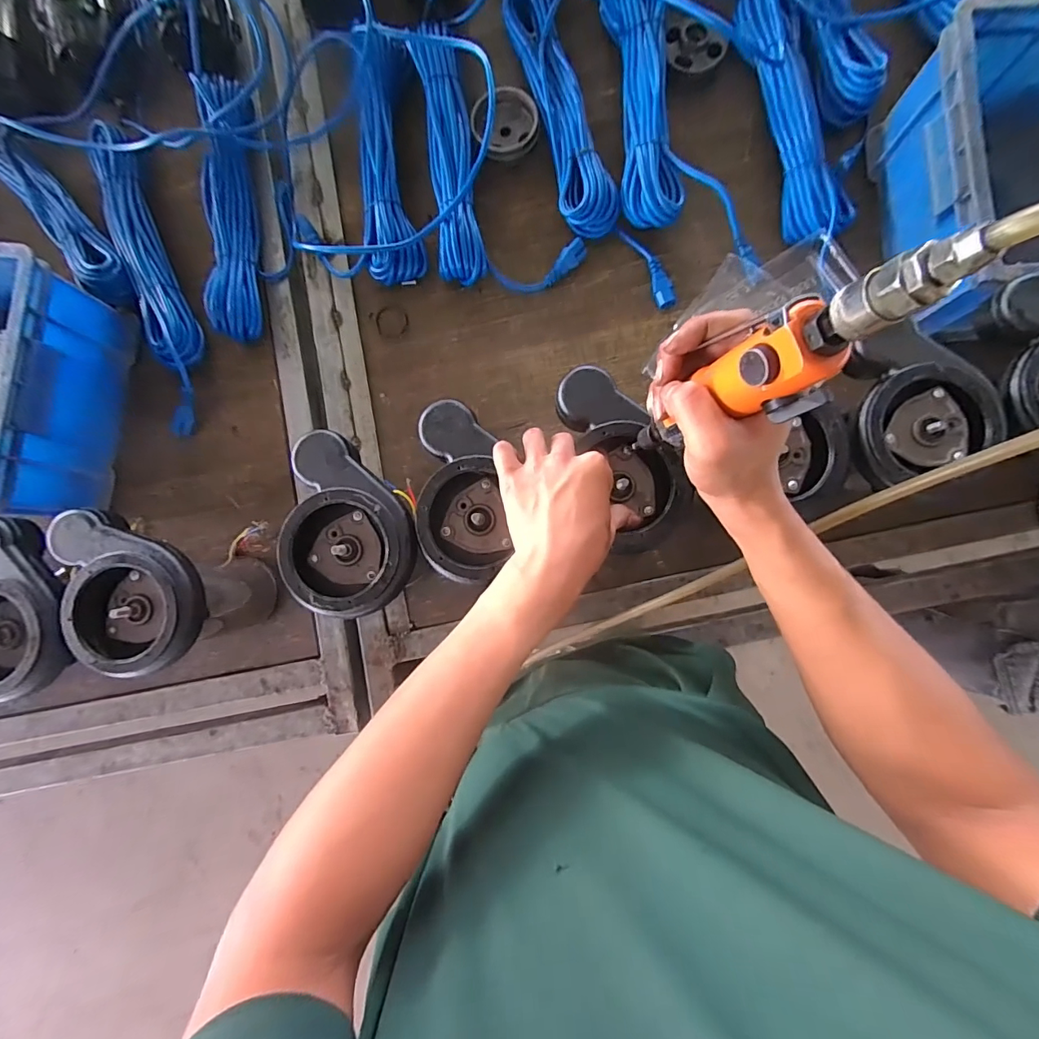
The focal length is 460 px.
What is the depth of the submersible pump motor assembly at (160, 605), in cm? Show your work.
Opposite edges: (46, 529), (274, 601)
True size ≈ 26.7 cm
Apparent size = √((274 − 46)² + (601 − 529)²) = 239 px
Depth = focal length × true size ÷ apparent size = 460 × 26.7 ÷ 239 = 51.4 cm
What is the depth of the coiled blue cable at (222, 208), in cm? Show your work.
Opposite edges: (222, 77), (236, 340)
True size ≈ 34.9 cm
Apparent size = √((236 − 222)² + (340 − 77)²) = 263 px
Depth = focal length × true size ÷ apparent size = 460 × 34.9 ÷ 263 = 61.0 cm
